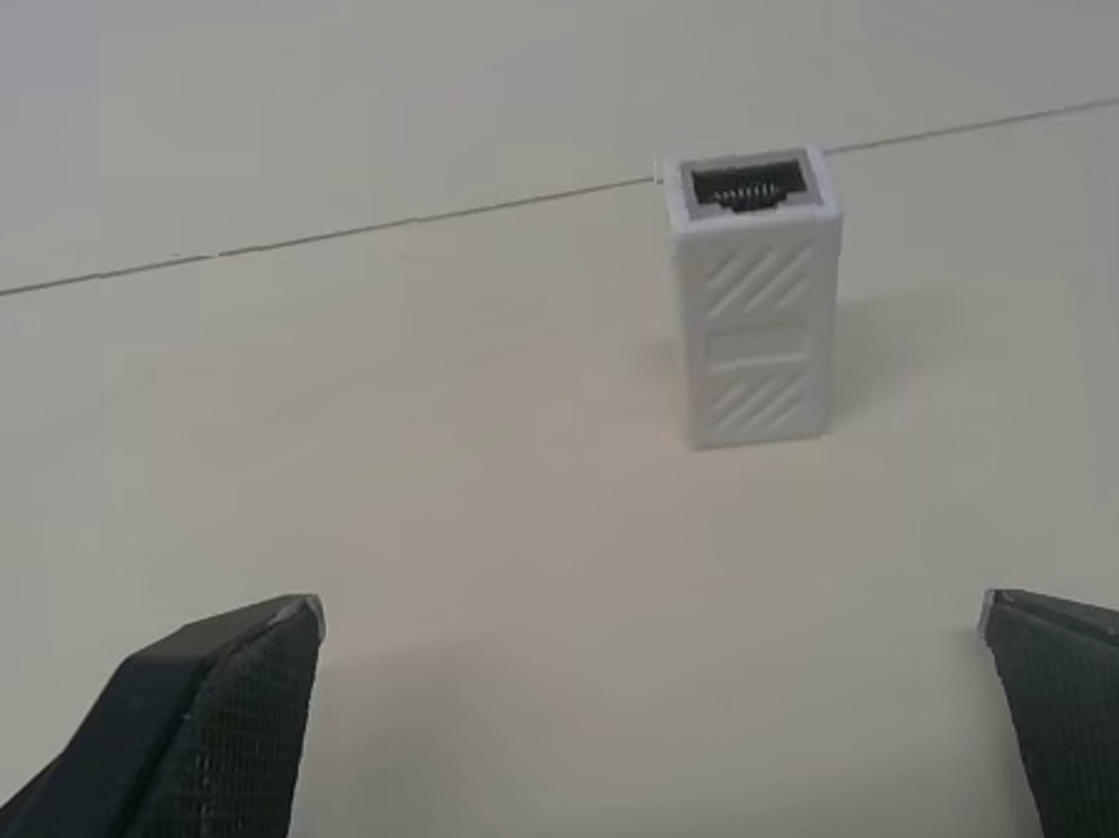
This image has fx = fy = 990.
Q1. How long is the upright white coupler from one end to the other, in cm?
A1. 3.5 centimetres

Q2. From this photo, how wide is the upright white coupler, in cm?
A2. 1.8 centimetres

